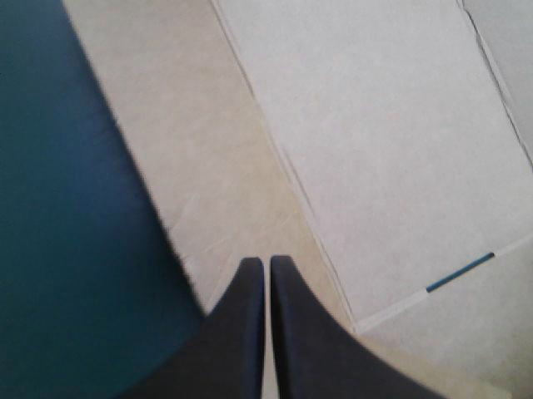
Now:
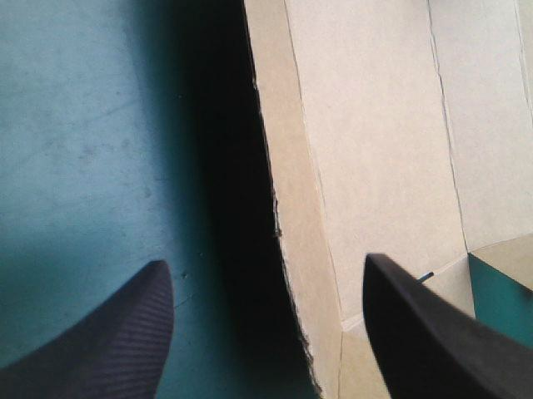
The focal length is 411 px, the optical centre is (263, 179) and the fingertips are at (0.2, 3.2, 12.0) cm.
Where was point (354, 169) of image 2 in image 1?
[344, 156]
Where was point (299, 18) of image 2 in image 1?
[236, 17]
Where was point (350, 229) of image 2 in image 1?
[349, 223]
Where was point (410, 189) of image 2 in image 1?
[439, 160]
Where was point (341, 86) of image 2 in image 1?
[309, 71]
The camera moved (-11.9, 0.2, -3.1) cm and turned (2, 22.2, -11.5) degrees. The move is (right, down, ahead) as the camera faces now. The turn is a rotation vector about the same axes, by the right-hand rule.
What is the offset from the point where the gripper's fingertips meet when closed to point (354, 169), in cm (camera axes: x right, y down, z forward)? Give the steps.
In image 1: (344, 156)
Lens distortion: small
With the camera's turn undone = (344, 156) rotated by (-2, -22.2, 11.5) degrees = (185, 171)
Shift in x = 185 - 354 = -169 px
Pixels from centre = 185 - 263 = -78 px
Depth = (focal length * move right - pixels from centre * move ahead) / shift = (411 * (-11.9) - (-78) * (-3.1)) / (-169) = (-4890.9 - 241.8) / (-169) = -5132.7 / (-169) = 30.4 cm
Right of the camera = (x - centre x) * depth / focal length = (354 - 263) * 30.4 / 411 = 6.7 cm
Down from the camera = (y - centre y) * depth / focal length = (169 - 179) * 30.4 / 411 = -0.7 cm
From the fingertips = (right, down, depth) - fingertips = (6.7, -0.7, 30.4) - (0.2, 3.2, 12.0) = (6.5, -3.9, 18.4) cm
Would the fingertips close on that exact spot? no
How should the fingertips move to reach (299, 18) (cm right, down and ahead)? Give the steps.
In image 1: (236, 17)
Lens distortion: small
With the camera's turn undone = (236, 17) rotated by (-2, -22.2, 11.5) degrees = (102, 0)
Shift in x = 102 - 299 = -197 px
Pixels from centre = 102 - 263 = -161 px
Depth = (focal length * move right - pixels from centre * move ahead) / shift = (411 * (-11.9) - (-161) * (-3.1)) / (-197) = (-4890.9 - 499.1) / (-197) = -5390 / (-197) = 27.4 cm
Right of the camera = (x - centre x) * depth / focal length = (299 - 263) * 27.4 / 411 = 2.4 cm
Down from the camera = (y - centre y) * depth / focal length = (18 - 179) * 27.4 / 411 = -10.7 cm
From the fingertips = (right, down, depth) - fingertips = (2.4, -10.7, 27.4) - (0.2, 3.2, 12.0) = (2.2, -13.9, 15.4) cm
Would the fingertips close on that exact spot? no
